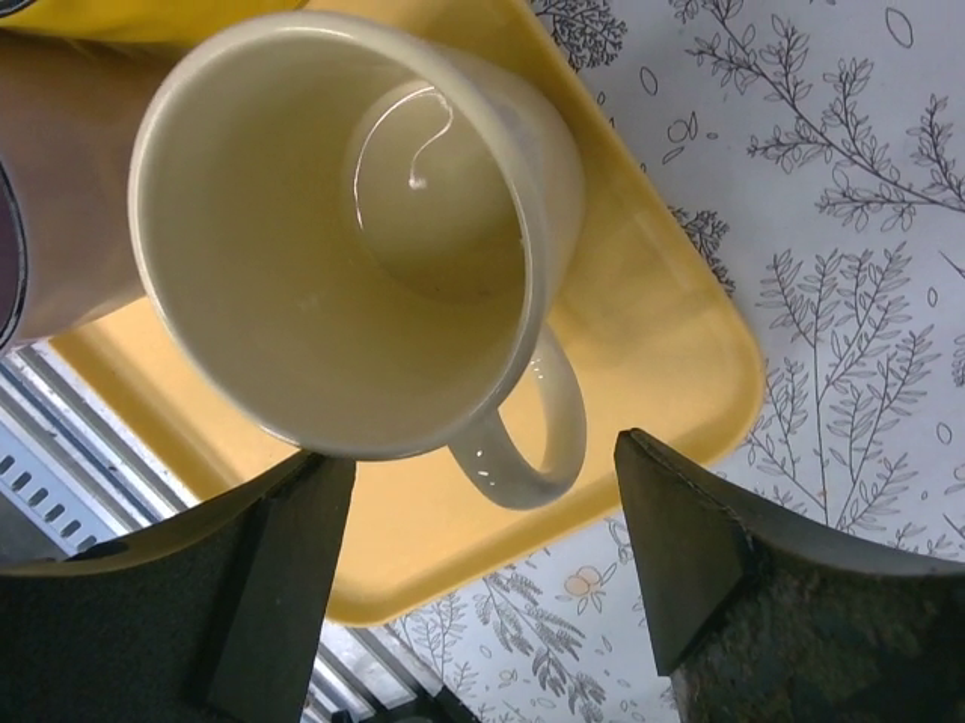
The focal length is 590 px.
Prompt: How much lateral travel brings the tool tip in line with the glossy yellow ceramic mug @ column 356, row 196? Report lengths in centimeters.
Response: left 3.8

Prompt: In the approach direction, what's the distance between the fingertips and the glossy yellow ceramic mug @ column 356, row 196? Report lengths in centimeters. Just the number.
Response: 6.9

